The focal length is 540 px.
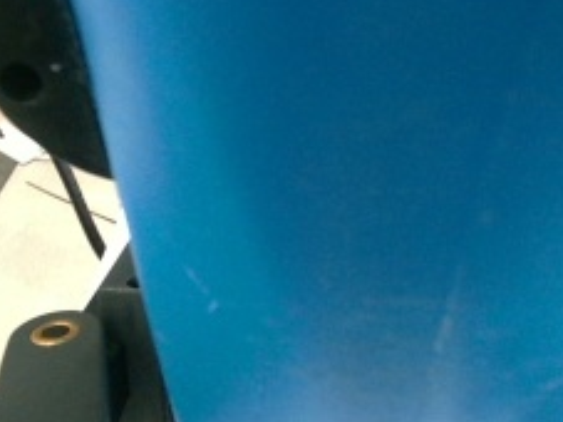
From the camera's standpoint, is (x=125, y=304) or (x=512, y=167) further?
(x=125, y=304)

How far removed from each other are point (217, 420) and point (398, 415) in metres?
0.025

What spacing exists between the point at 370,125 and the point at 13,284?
1439mm

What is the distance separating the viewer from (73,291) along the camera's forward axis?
4.226ft

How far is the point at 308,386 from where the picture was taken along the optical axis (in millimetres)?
66

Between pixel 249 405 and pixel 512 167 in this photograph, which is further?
pixel 249 405

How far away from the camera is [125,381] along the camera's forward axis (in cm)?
7.8

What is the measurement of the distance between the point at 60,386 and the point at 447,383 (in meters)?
0.046

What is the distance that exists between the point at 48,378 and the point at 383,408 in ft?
0.134

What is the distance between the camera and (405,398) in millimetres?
67

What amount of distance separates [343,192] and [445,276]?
15 millimetres

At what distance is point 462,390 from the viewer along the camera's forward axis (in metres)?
0.065

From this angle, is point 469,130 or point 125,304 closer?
point 469,130

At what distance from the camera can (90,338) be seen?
0.232 feet

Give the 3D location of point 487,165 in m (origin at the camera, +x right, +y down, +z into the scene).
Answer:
(0.019, -0.004, 0.050)

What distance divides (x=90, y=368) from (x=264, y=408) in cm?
2.3

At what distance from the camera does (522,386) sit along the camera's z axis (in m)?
0.065

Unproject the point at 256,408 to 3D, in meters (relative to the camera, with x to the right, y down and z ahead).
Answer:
(-0.003, 0.026, 0.071)

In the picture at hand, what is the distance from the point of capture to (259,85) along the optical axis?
0.151 ft

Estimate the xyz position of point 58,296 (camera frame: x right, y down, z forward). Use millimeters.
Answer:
(-531, 203, 1277)

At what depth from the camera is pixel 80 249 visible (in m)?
1.396
